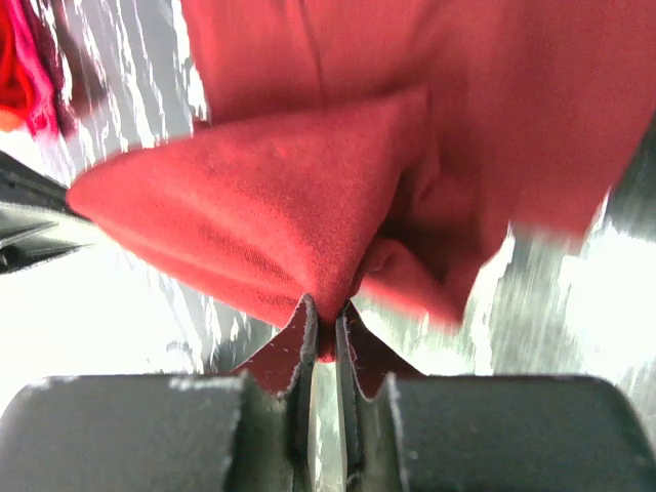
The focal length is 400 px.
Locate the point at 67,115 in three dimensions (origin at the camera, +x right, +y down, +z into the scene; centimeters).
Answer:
(-32.0, -16.3, 47.9)

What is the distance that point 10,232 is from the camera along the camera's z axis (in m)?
0.23

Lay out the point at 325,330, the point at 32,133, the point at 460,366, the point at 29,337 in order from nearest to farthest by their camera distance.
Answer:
the point at 325,330, the point at 460,366, the point at 32,133, the point at 29,337

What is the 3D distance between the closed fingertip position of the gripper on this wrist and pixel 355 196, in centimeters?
4.1

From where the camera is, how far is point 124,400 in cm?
3.3

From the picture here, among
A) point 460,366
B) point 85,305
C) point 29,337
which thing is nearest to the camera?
point 460,366

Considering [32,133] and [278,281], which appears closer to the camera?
[278,281]

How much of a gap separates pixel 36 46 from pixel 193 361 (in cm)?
41.8

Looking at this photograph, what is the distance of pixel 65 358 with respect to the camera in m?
0.79

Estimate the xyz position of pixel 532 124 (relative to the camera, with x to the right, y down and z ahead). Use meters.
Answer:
(0.075, -0.047, 0.149)

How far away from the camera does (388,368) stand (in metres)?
0.08

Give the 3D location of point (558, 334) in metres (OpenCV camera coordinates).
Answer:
(0.102, 0.038, 0.180)

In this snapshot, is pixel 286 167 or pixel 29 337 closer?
pixel 286 167

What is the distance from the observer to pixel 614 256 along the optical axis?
15.3 centimetres

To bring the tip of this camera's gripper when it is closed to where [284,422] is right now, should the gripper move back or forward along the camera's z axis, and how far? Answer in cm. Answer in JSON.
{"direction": "back", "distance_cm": 9.3}

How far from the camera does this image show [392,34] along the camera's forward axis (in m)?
0.17

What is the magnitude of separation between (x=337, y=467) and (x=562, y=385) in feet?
1.29

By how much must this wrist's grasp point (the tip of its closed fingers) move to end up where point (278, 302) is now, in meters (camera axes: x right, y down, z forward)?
(-0.020, 0.002, 0.014)

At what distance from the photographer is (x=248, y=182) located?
169 mm

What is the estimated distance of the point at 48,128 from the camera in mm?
504

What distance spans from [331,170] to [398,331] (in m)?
0.13

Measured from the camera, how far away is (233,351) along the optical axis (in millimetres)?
427

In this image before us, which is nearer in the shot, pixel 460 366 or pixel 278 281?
pixel 278 281

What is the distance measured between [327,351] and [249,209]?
67 mm

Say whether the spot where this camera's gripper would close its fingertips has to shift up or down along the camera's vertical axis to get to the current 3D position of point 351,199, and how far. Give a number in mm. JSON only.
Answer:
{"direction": "up", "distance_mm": 39}

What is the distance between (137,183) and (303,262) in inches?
4.33

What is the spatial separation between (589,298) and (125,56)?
0.38 meters
